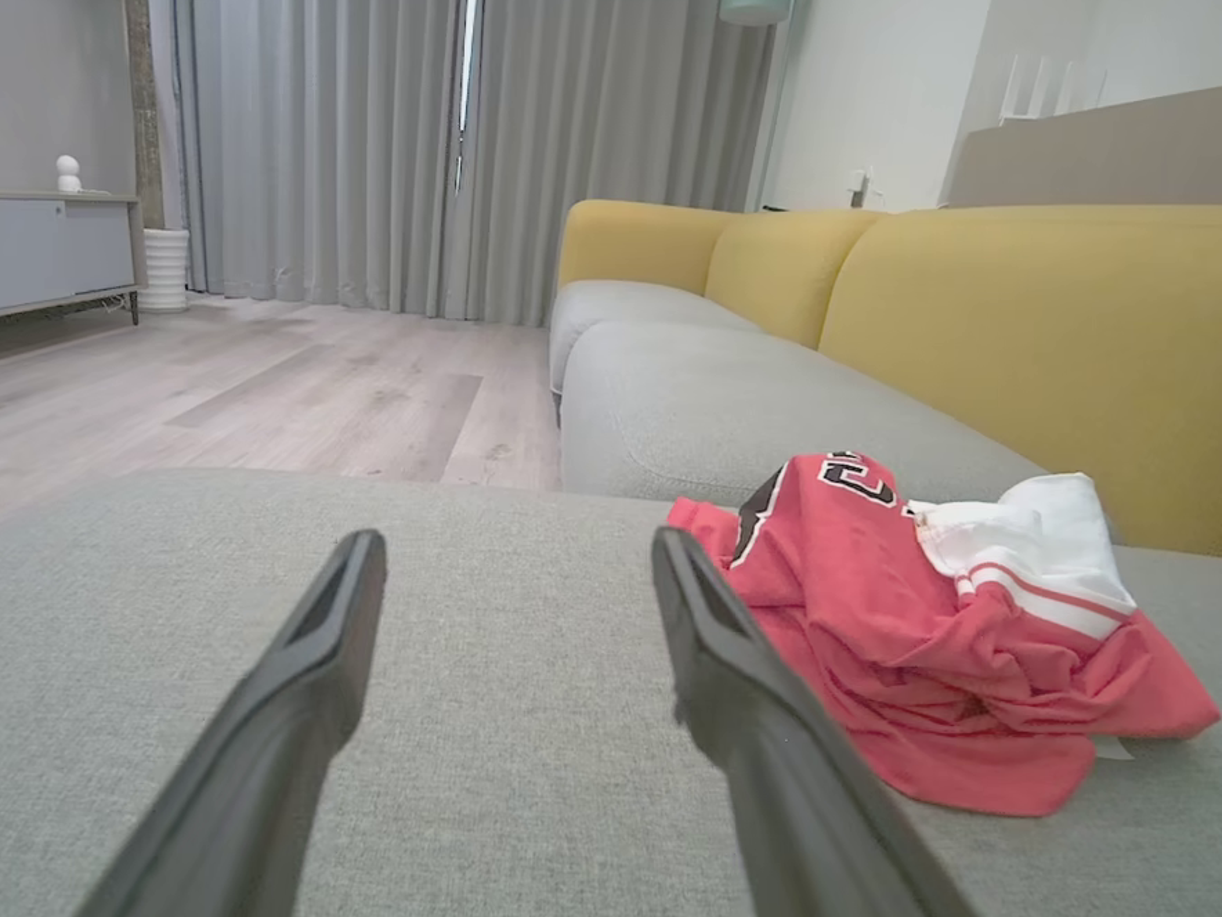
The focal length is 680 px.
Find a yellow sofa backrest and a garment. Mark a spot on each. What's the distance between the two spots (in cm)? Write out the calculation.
Yellow sofa backrest: at (1156, 343), depth ≈ 73.7 cm
Garment: at (972, 664), depth ≈ 23.5 cm
Difference in the image plane ≈ 61.4 cm
Depth difference = 73.7 - 23.5 = 50.2 cm
Distance = √(difference in the image plane² + depth difference²) = √(61.4² + 50.2²) = 79.3 cm
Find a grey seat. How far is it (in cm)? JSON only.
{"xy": [696, 405], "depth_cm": 86.1}
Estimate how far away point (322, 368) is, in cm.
233.7
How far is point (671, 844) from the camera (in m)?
0.221
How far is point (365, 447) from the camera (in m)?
1.649
